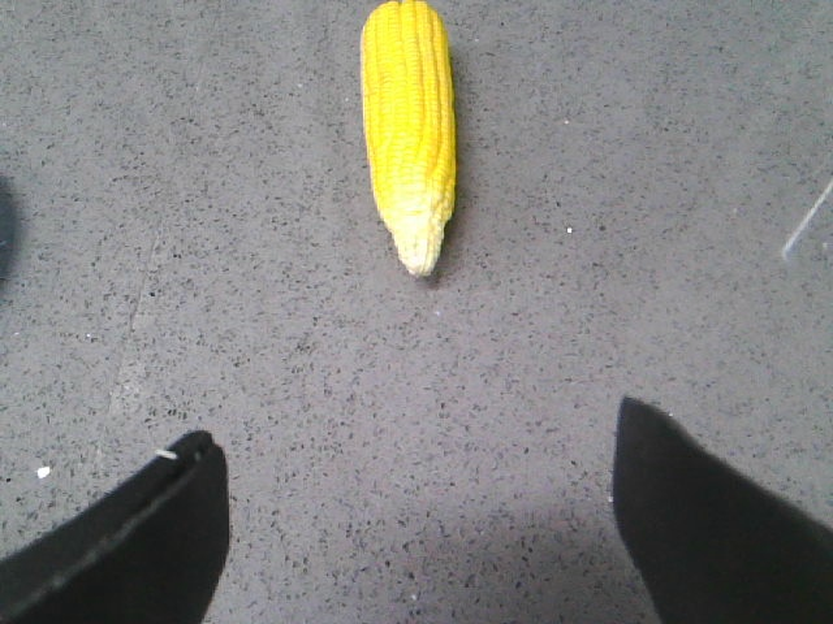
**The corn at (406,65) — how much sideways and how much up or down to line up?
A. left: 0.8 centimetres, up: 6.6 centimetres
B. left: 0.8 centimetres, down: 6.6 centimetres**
A.

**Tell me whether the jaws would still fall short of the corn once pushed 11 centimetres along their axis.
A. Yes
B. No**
A.

